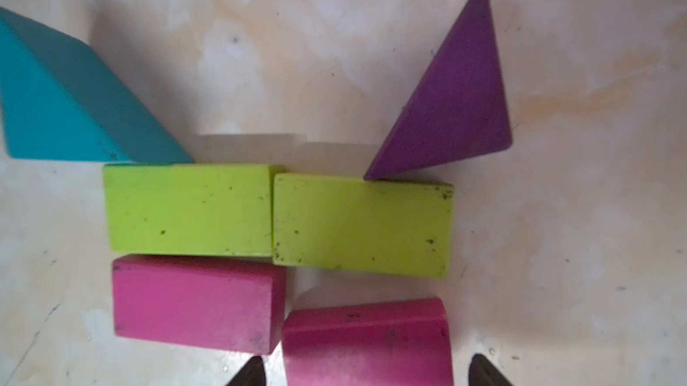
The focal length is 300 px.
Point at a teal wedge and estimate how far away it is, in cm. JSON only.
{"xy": [63, 100], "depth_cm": 8.5}
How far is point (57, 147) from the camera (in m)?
0.087
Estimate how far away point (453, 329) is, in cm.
11.7
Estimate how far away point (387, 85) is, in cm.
10.7
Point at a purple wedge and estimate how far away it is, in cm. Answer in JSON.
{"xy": [454, 94], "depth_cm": 7.8}
